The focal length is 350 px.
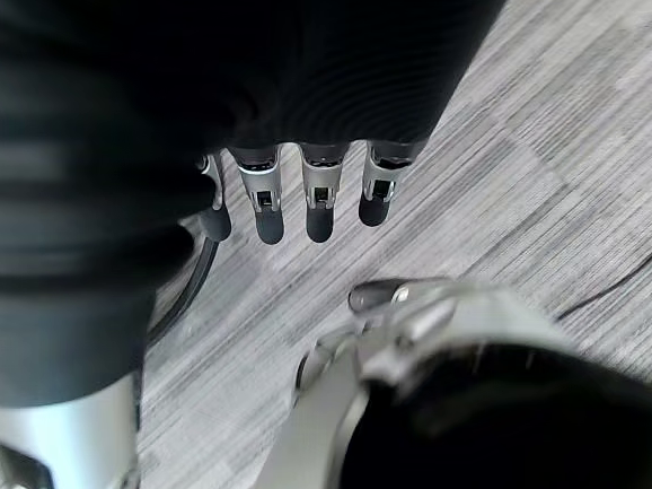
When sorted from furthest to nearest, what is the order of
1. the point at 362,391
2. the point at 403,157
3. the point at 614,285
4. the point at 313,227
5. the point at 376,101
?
the point at 614,285 → the point at 313,227 → the point at 362,391 → the point at 403,157 → the point at 376,101

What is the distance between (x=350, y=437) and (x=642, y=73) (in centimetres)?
74.9

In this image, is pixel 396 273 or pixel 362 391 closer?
pixel 362 391

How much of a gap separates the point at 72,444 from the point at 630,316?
72.7 centimetres

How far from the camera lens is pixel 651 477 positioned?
0.366 ft

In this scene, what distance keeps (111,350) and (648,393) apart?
192 mm

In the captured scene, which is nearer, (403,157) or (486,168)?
(403,157)

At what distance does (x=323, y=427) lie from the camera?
0.15 meters

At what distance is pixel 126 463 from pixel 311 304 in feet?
1.79

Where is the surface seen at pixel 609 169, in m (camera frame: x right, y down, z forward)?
(0.444, -0.116, 0.587)

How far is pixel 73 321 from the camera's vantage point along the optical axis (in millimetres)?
51

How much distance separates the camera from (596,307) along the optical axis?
1.879 feet

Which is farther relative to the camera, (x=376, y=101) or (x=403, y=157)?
(x=403, y=157)

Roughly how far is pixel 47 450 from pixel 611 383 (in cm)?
19.3

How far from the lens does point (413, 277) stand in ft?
1.98

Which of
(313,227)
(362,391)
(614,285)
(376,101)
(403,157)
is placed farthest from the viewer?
(614,285)

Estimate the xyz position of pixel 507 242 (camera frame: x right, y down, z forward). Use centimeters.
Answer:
(29.2, -0.3, 59.3)

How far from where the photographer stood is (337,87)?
6.6 cm

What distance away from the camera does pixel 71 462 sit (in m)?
0.06

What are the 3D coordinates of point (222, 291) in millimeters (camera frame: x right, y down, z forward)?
(-185, 85, 626)

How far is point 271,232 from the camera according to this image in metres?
0.21

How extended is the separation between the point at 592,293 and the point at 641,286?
0.229 feet

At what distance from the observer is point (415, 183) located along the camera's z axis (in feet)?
2.01
